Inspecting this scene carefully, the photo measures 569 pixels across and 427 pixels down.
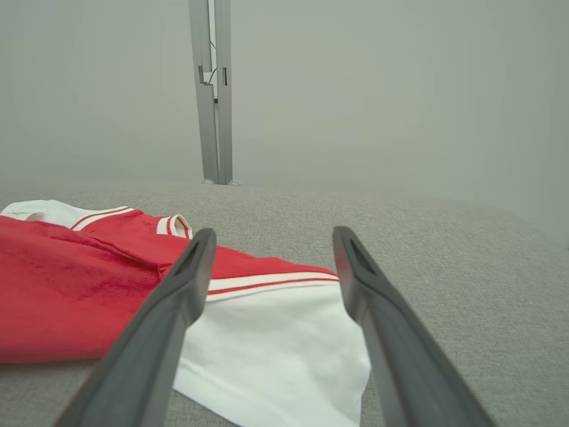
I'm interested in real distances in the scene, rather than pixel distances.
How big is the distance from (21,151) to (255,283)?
2.839 ft

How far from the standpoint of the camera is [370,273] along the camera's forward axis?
3.31 inches

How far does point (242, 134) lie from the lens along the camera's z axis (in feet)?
2.249

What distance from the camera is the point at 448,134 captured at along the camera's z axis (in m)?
0.680

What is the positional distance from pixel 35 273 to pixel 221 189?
260 millimetres

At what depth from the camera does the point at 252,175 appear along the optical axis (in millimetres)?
740

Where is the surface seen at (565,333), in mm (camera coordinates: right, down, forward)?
(231, 99, 248)

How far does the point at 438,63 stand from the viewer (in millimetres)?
608

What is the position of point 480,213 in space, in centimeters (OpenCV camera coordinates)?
(27.3, 0.0, 42.5)

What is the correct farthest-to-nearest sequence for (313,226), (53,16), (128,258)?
1. (53,16)
2. (313,226)
3. (128,258)

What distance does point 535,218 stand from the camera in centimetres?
78.7

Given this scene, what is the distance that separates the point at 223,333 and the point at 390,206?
0.976 feet

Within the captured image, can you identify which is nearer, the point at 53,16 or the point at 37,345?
the point at 37,345

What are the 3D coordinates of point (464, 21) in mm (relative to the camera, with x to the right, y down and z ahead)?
(347, -370, 571)

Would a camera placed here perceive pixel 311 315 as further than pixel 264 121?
No

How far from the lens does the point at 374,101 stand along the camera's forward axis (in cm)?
64.6

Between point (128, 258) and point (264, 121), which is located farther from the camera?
point (264, 121)

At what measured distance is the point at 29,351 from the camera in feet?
0.512

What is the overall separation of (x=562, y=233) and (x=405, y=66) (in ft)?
2.112

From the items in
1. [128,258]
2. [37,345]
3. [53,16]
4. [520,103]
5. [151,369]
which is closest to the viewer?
[151,369]

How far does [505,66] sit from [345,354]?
0.704m

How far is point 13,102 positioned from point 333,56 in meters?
0.763

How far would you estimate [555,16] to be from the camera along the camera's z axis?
56.4 centimetres
